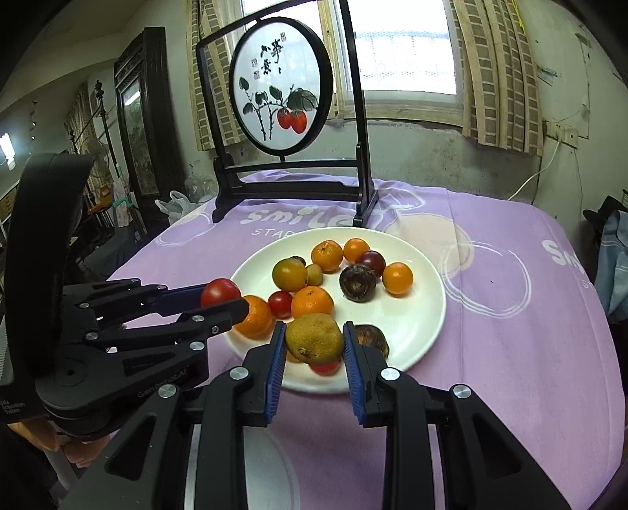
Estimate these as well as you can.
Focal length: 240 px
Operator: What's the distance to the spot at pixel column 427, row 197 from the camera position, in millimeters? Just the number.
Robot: 458
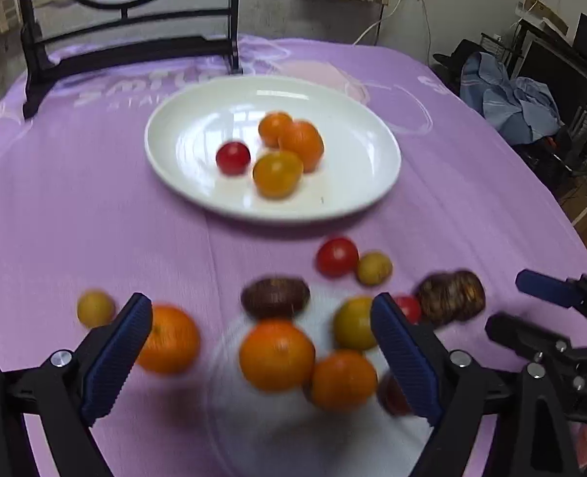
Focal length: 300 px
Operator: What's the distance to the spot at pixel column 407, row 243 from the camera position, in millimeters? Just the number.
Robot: 257
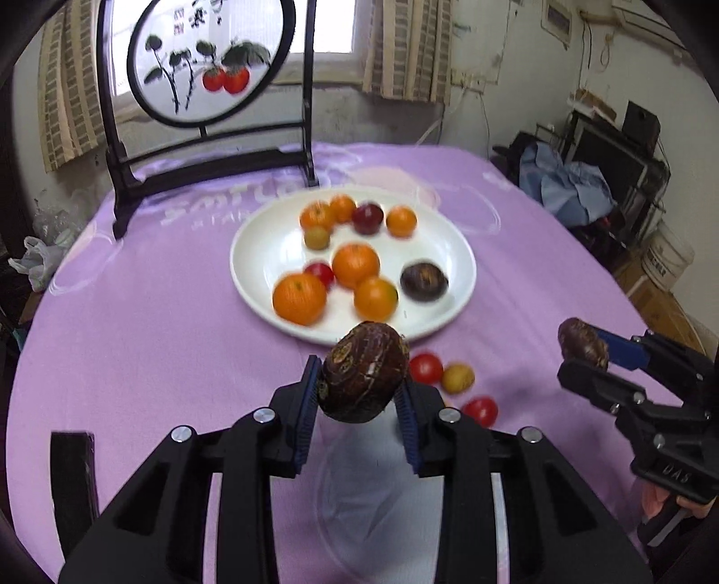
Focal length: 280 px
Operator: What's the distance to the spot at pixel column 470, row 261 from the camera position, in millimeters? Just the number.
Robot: 274
